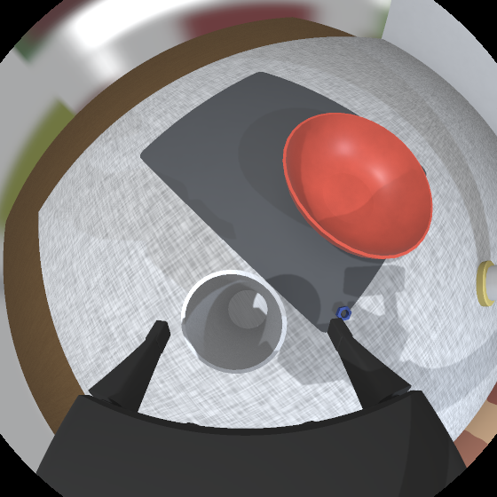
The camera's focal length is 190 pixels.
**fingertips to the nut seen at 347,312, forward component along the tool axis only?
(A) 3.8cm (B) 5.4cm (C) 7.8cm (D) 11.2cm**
C

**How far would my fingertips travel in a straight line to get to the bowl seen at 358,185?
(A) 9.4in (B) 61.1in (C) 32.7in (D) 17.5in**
A

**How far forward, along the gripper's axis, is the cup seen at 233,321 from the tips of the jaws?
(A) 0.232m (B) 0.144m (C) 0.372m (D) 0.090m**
D

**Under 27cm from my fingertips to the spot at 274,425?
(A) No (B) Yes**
B

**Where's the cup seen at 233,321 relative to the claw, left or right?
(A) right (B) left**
B

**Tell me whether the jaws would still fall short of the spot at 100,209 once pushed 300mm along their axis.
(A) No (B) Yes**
A

